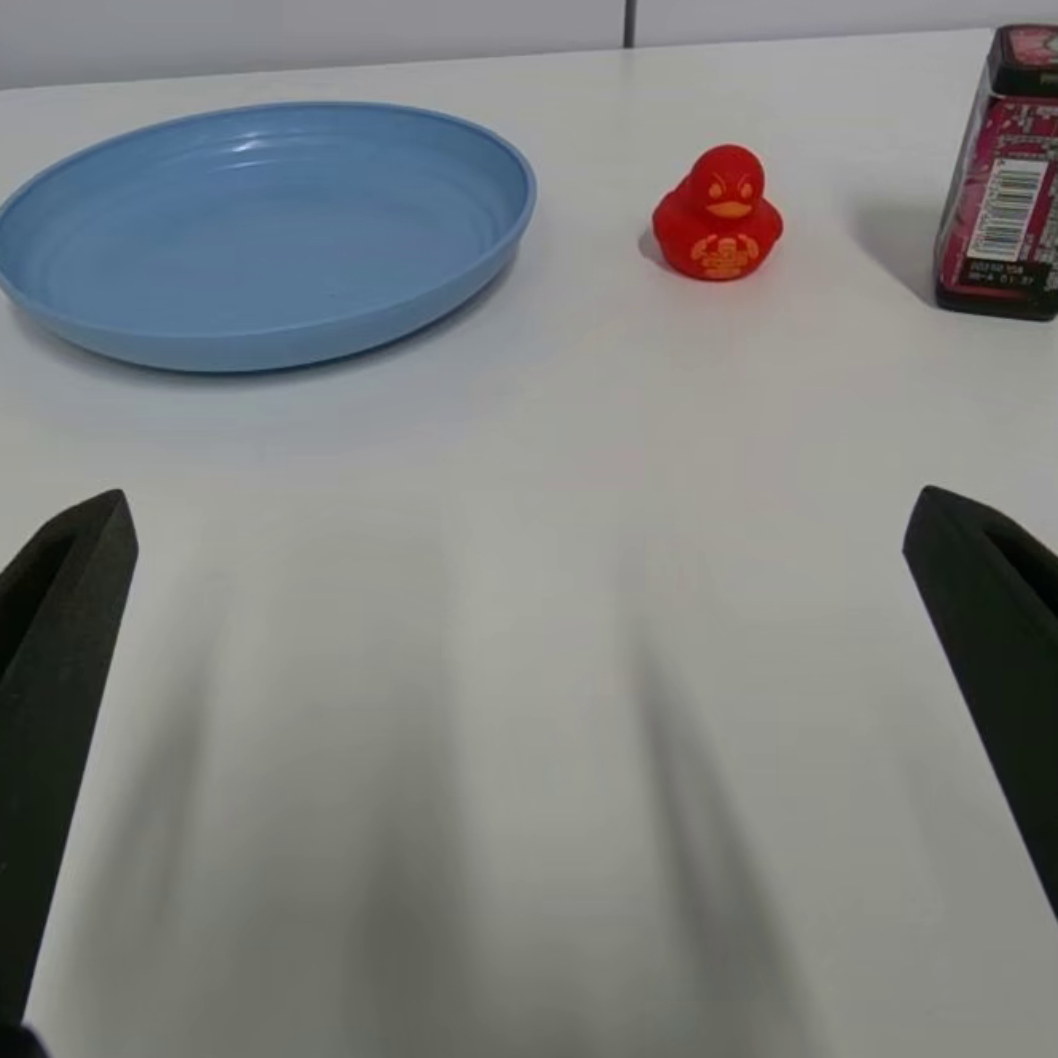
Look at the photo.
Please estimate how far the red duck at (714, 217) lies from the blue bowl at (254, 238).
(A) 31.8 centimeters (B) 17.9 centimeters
(B)

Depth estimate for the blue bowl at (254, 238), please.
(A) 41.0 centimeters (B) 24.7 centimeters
(A)

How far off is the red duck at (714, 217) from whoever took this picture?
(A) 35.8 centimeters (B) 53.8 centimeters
(A)

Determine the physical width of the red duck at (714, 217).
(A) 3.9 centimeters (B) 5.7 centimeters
(A)

